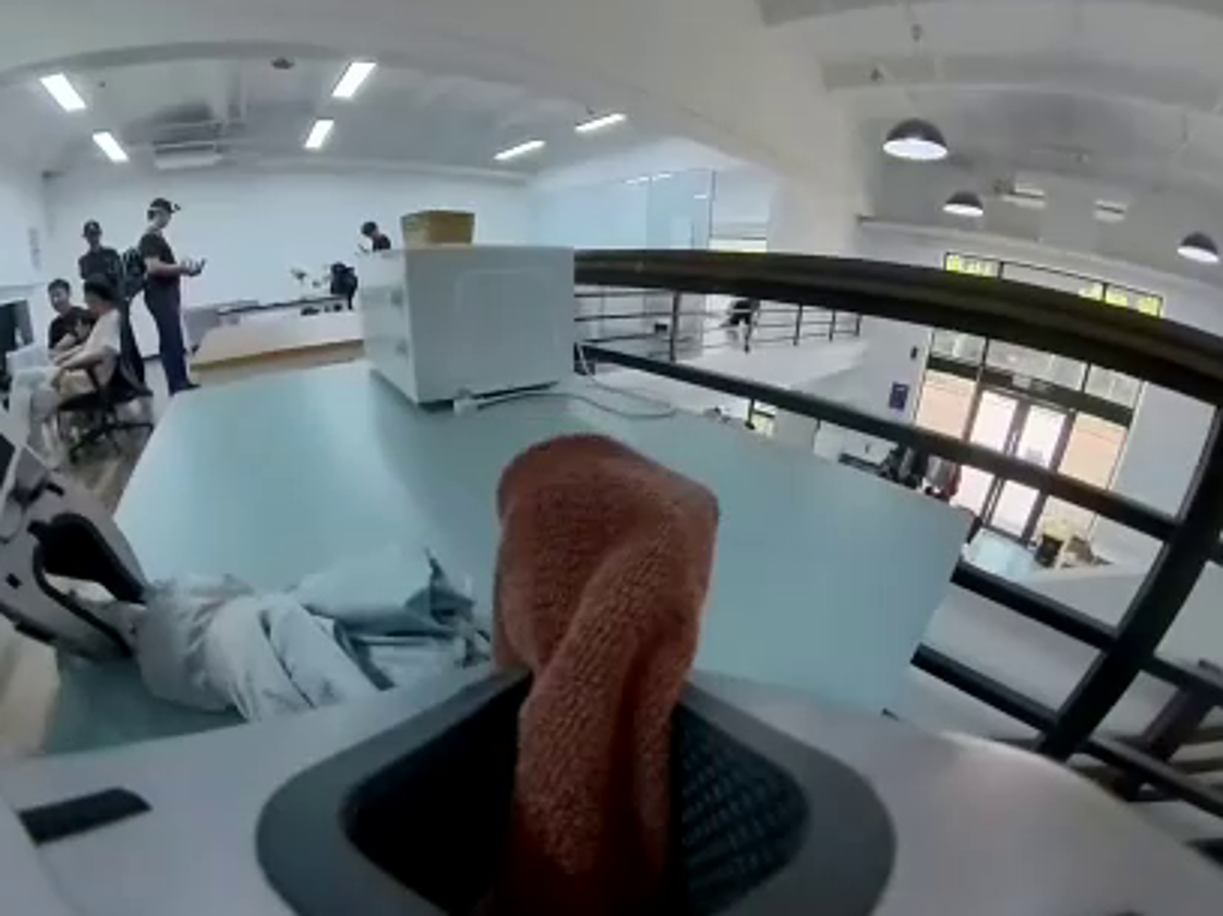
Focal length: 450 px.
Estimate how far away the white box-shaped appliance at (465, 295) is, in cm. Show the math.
True size ≈ 24.1 cm
Endpoints: (463, 241), (471, 397)
Apparent size = √((471 - 463)² + (397 - 241)²) = 156 px
Distance from the camera = focal length · true size / apparent size = 450 · 24.1 / 156 = 69.5 cm
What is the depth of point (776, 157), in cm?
398.4
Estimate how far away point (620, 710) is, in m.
0.083
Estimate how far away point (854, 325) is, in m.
5.627
